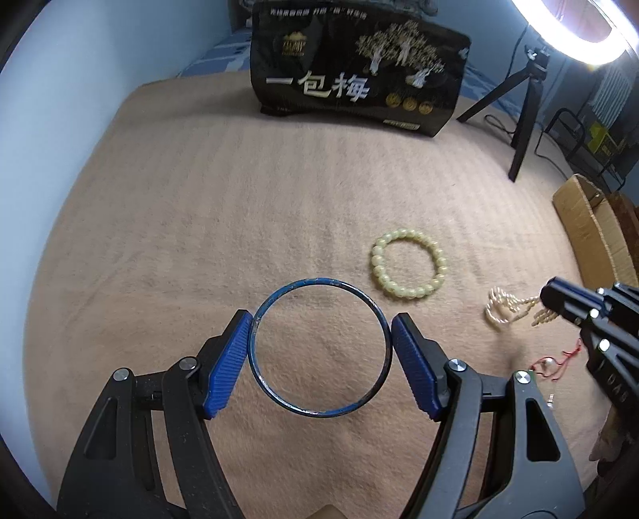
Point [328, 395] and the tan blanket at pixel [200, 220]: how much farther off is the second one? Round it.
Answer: 2 in, approximately.
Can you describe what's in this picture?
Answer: A gripper with blue pads holds a blue ring over a tan blanket, with a beaded bracelet, other jewelry, a black printed bag and a lit ring light on a tripod around it.
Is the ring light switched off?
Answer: No, it's lit
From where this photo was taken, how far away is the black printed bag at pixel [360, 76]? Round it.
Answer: 8 in.
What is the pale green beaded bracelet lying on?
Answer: A tan blanket
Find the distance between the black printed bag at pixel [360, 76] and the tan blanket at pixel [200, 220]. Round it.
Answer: Roughly 8 in in a straight line.
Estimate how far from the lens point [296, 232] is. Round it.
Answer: 7 in.
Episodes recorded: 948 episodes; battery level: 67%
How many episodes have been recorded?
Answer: 948 episodes have been recorded.
